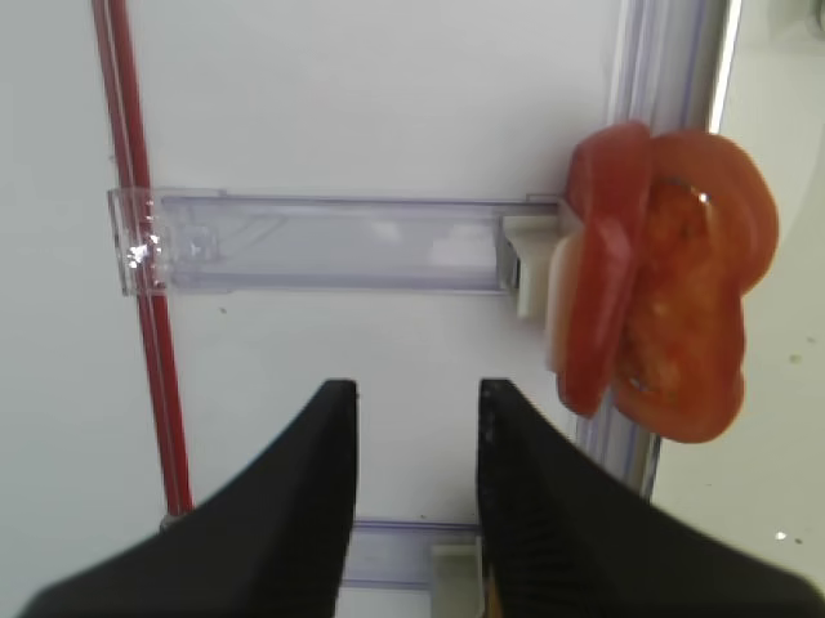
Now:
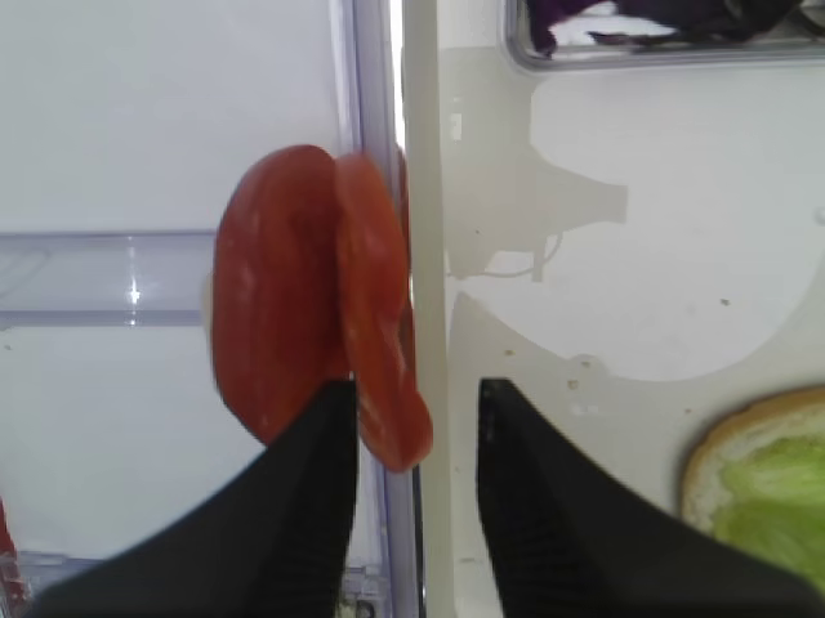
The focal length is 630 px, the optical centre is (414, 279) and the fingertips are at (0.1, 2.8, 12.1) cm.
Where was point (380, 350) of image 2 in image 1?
[727, 323]
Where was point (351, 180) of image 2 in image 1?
[722, 158]
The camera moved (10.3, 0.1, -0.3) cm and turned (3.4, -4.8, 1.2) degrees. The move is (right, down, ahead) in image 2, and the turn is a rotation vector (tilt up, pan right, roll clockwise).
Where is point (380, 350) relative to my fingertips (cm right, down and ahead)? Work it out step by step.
In image 1: (727, 323)
Lens distortion: small
Corrected for the turn = (727, 323) rotated by (-3.4, 4.8, -1.2) degrees = (799, 356)
Disparity in x = 799 − 380 = 419 px
Pixels from centre = 799 − 414 = 385 px
Depth = (focal length × move right − pixels from centre × move ahead) ÷ disparity = (630 × 10.3 − 385 × (-0.3)) ÷ 419 = (6489 − (-115.5)) ÷ 419 = 6604.5 ÷ 419 = 15.8 cm
Right of the camera = (x − centre x) × depth ÷ focal length = (380 − 414) × 15.8 ÷ 630 = -0.9 cm
Down from the camera = (y − centre y) × depth ÷ focal length = (350 − 279) × 15.8 ÷ 630 = 1.8 cm
Offset = (right, down, depth) − fingertips = (-0.9, 1.8, 15.8) − (0.1, 2.8, 12.1) = (-1.0, -1.0, 3.7) cm
Between the fingers? no
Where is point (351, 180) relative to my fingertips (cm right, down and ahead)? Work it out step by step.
In image 1: (722, 158)
Lens distortion: small
Corrected for the turn = (722, 158) rotated by (-3.4, 4.8, -1.2) degrees = (784, 185)
Disparity in x = 784 − 351 = 433 px
Pixels from centre = 784 − 414 = 370 px
Depth = (focal length × move right − pixels from centre × move ahead) ÷ disparity = (630 × 10.3 − 370 × (-0.3)) ÷ 433 = (6489 − (-111)) ÷ 433 = 6600 ÷ 433 = 15.2 cm
Right of the camera = (x − centre x) × depth ÷ focal length = (351 − 414) × 15.2 ÷ 630 = -1.5 cm
Down from the camera = (y − centre y) × depth ÷ focal length = (180 − 279) × 15.2 ÷ 630 = -2.4 cm
Offset = (right, down, depth) − fingertips = (-1.5, -2.4, 15.2) − (0.1, 2.8, 12.1) = (-1.6, -5.2, 3.1) cm
Between the fingers? no
